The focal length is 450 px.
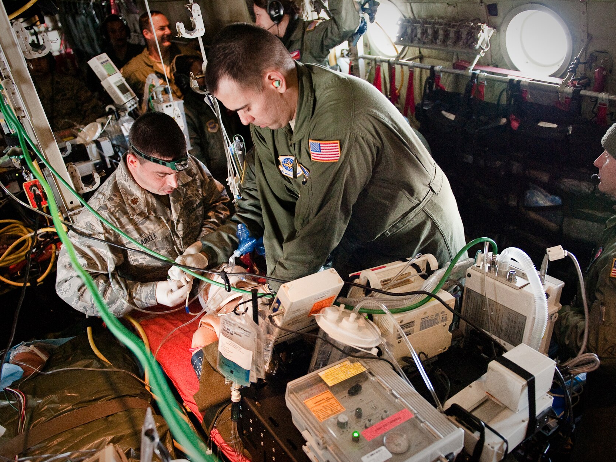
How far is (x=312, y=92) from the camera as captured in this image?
202 cm

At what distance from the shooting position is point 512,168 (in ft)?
13.1

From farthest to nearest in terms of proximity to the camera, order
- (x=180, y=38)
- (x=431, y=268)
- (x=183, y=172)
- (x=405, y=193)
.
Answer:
(x=180, y=38), (x=183, y=172), (x=405, y=193), (x=431, y=268)

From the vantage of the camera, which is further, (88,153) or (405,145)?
(88,153)

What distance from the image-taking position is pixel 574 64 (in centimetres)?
362

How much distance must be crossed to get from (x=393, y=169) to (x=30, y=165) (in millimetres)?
1573

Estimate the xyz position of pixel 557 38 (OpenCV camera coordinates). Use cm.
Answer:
(229, -176, 401)

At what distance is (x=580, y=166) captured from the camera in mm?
3471

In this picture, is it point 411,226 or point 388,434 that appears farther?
point 411,226

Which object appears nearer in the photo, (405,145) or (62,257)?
(405,145)

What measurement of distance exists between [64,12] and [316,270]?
6.58 meters

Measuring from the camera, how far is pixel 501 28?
4198 millimetres

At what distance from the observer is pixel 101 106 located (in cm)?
514

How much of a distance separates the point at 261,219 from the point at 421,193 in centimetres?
98

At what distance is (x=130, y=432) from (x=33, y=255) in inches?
74.5

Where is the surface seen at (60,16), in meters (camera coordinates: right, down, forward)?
(-3.44, -3.00, 6.42)

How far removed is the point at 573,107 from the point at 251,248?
2.93m

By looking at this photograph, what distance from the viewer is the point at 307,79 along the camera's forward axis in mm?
2029

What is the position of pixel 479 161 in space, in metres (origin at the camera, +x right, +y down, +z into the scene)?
(1.68, -0.68, 4.30)

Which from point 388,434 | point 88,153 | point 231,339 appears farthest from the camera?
point 88,153

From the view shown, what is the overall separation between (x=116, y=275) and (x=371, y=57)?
4326 millimetres

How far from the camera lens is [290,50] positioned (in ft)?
16.2

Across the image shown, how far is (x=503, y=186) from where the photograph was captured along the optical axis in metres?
4.10
